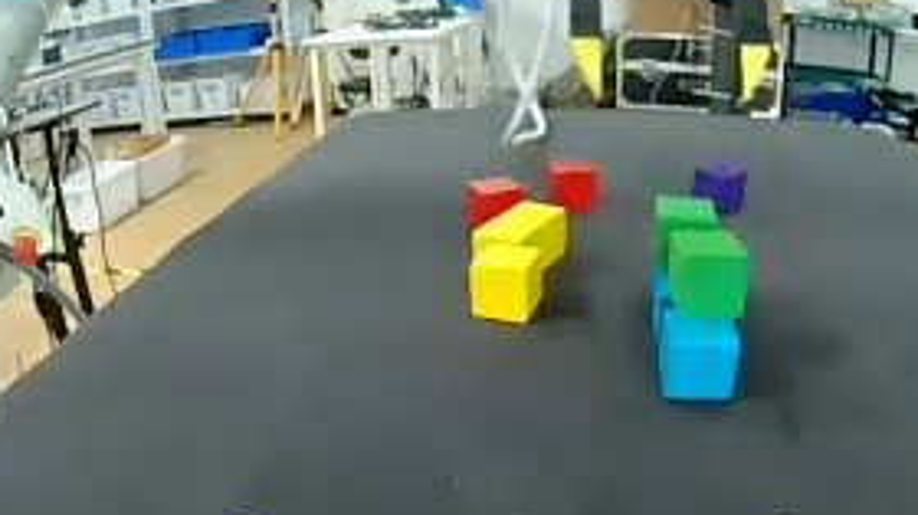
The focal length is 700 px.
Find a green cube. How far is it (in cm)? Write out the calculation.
Location: (709, 267)
Endpoints: (708, 231), (708, 319)
Apparent size = 319 - 231 = 88 px
Physical size ≈ 3.9 cm
Distance from the camera = focal length * physical size / apparent size = 700 * 3.9 / 88 = 31.0 cm
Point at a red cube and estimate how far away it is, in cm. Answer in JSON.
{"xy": [572, 178], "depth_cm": 50.2}
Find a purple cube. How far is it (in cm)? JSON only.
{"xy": [716, 178], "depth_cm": 50.5}
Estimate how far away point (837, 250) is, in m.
0.448
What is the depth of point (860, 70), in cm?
409.6
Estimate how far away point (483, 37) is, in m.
4.028
